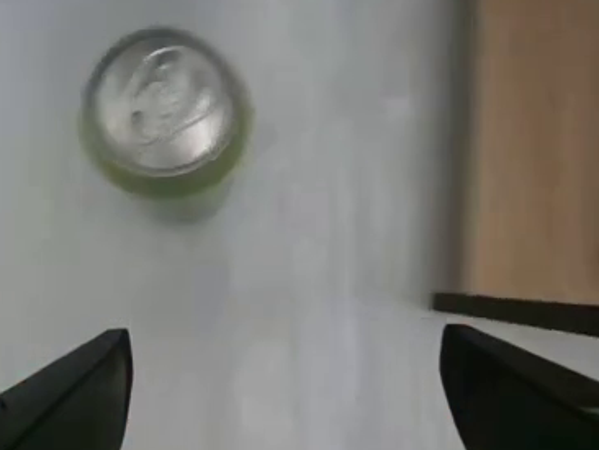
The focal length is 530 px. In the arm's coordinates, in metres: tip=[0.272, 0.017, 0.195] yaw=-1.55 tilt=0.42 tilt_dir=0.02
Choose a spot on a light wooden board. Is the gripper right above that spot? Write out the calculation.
Light wooden board: at (573, 31)
Going straight down, the gripper lands at: (250, 322)
Error right in the picture ~ 0.172 m
Error up in the picture ~ 0.157 m
Picture right, in the arm's axes = (cos(yaw), sin(yaw)) = (cos(-1.55), sin(-1.55)) = (0.021, -1.000)
Picture up, in the arm's axes = (-sin(yaw), cos(yaw)) = (1.000, 0.021)
Move = error right * picture right + error up * picture up = 0.172 * (0.021, -1.000) + 0.157 * (1.000, 0.021) = (0.161, -0.169) m
Target = tip + move = (0.272, 0.017) + (0.161, -0.169) = (0.433, -0.152) m
Length of the move = sqrt(0.161**2 + (-0.169)**2) = 0.233 m
Lined up (within 0.02 m)? 0.233 >= 0.02, so no
